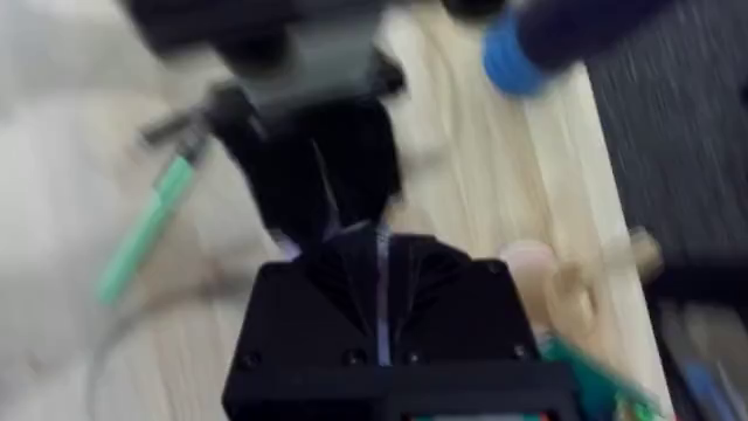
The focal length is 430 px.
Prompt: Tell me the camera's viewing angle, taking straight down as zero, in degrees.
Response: 16°.

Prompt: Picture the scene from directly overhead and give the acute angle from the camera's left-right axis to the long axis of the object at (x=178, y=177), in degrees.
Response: 62°.

